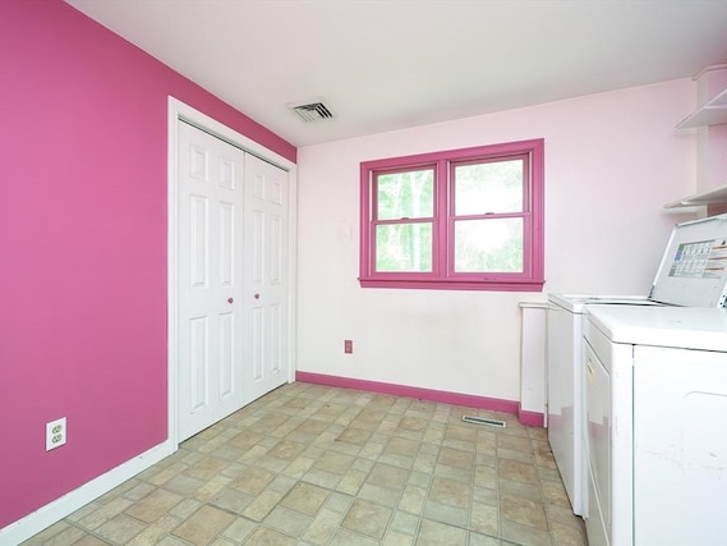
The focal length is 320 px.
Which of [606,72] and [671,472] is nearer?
[671,472]

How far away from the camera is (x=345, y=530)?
1.40m

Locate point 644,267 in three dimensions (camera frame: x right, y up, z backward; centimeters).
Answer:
(194, 4, -233)

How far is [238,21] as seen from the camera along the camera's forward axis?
1.61m

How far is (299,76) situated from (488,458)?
2.71 m

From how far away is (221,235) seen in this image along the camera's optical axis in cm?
235

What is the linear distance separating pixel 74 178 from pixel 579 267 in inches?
125

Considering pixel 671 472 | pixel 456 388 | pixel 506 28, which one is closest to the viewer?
pixel 671 472

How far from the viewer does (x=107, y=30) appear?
1612mm

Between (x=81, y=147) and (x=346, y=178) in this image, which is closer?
(x=81, y=147)

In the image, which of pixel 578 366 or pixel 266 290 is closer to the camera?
pixel 578 366

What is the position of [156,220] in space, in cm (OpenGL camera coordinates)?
(-125, 32, -186)

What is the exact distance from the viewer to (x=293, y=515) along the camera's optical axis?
1.47 meters

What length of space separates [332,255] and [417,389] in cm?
148

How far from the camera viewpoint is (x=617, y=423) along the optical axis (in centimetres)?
92

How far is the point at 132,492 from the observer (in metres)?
1.58

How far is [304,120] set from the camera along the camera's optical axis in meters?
2.70

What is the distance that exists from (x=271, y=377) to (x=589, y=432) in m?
2.45

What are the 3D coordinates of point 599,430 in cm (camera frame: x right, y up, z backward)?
(79, -53, -112)

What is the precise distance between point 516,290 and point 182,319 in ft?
8.14

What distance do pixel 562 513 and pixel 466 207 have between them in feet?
6.88

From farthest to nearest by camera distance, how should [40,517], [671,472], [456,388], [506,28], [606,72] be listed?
[456,388] → [606,72] → [506,28] → [40,517] → [671,472]

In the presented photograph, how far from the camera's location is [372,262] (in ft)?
10.1
